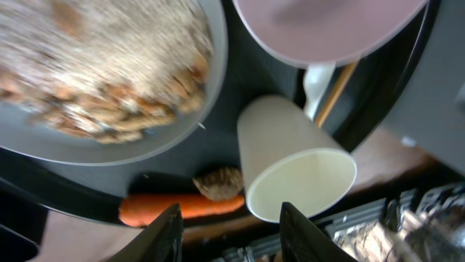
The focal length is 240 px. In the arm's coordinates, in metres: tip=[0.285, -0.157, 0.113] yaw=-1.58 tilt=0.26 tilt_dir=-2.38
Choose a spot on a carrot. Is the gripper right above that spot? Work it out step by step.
Carrot: at (142, 207)
Where the gripper would land: (207, 94)
Gap right in the image ≈ -0.073 m
Gap up in the image ≈ -0.119 m
Image right, in the arm's axes = (cos(yaw), sin(yaw)) = (cos(-1.58), sin(-1.58)) = (-0.009, -1.000)
Image up, in the arm's axes = (-sin(yaw), cos(yaw)) = (1.000, -0.009)
Move = gap right * image right + gap up * image up = -0.073 * (-0.009, -1.000) + (-0.119) * (1.000, -0.009) = (-0.118, 0.074) m
Target = tip + move = (0.285, -0.157) + (-0.118, 0.074) = (0.167, -0.083) m
Length of the move = sqrt((-0.118)^2 + 0.074^2) = 0.139 m
Lined up (within 0.02 m)? 0.139 >= 0.02, so no
